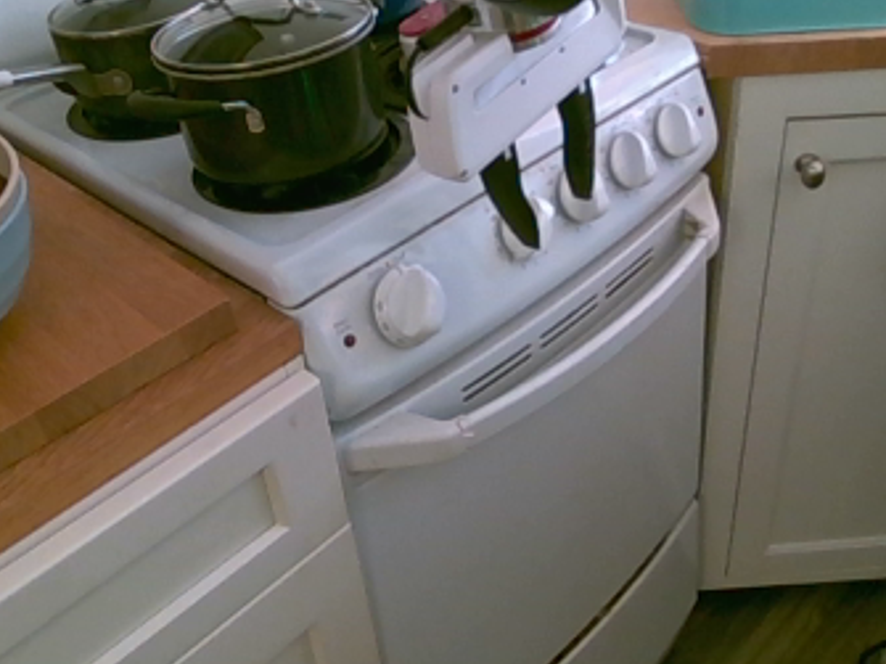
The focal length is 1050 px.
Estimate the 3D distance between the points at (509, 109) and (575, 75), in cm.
7.2
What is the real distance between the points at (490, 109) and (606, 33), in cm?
13.0
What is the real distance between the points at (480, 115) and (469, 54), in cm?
4.0
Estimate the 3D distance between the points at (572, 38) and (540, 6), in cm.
20.0
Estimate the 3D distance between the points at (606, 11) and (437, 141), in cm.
17.5
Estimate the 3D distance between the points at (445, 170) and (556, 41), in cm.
12.4
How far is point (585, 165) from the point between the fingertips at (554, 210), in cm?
4.1
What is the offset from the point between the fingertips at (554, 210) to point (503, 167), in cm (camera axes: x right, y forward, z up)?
-4.0, -7.8, 2.5
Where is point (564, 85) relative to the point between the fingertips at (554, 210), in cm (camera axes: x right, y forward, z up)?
0.3, -6.2, 8.3
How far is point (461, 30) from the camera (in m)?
0.650
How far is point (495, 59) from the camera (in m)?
0.660
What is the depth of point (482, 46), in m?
0.648
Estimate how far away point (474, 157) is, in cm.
66.8
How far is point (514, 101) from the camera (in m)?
0.684
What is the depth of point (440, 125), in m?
0.643
